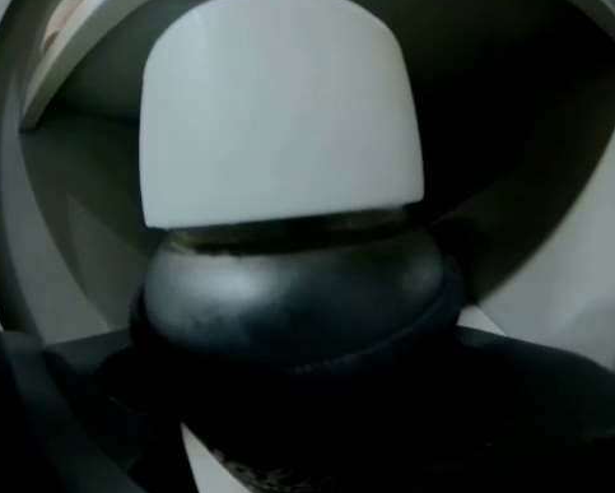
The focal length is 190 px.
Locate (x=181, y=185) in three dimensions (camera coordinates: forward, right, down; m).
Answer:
(0.065, -0.050, -0.024)

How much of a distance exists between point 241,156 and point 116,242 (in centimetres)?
14.4

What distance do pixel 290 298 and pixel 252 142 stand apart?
0.058 m

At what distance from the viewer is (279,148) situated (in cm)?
6.1

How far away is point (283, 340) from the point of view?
6.9cm

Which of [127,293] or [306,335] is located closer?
[306,335]

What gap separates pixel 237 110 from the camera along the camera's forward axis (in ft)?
0.181

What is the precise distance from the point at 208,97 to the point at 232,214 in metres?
0.046

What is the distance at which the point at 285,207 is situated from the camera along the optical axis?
0.068m

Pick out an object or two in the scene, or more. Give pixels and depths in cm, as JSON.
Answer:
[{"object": "cup", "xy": [278, 111], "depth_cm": 5.7}]

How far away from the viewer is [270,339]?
0.068 metres

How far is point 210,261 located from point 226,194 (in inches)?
1.11

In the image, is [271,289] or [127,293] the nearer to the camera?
[271,289]

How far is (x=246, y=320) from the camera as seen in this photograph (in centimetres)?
6.9

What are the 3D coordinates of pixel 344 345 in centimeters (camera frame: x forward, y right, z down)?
(7.0, 1.4, 3.8)

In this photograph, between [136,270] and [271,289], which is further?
[136,270]

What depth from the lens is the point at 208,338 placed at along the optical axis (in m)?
0.068

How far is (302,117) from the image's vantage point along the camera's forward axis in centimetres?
5.9
